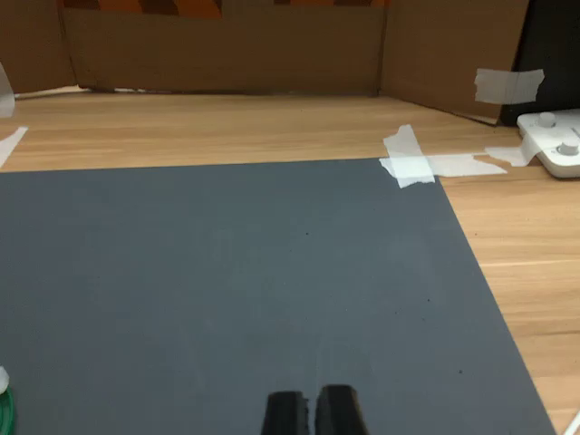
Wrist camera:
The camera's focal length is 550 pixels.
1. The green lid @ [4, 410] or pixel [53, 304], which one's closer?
green lid @ [4, 410]
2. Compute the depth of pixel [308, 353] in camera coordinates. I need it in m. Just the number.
0.31
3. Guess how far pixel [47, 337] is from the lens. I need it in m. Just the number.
0.33
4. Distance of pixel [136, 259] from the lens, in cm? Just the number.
38
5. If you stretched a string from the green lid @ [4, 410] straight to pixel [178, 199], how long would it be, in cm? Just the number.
19
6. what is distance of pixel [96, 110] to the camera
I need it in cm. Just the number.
55
